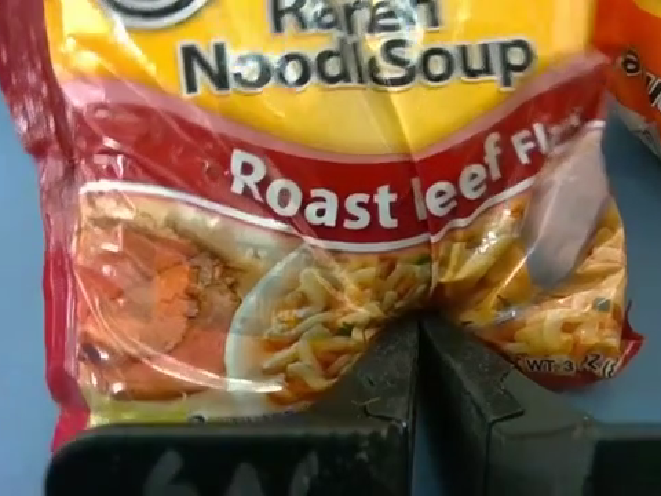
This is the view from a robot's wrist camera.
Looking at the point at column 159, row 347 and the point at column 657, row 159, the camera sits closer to the point at column 159, row 347.
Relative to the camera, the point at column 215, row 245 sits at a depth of 86 millimetres.
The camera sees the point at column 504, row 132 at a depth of 82 millimetres.
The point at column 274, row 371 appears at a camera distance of 90 millimetres.
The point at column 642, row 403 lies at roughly 84 millimetres from the camera.
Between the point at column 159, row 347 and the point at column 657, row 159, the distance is 135 millimetres.
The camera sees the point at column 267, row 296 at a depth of 87 millimetres.
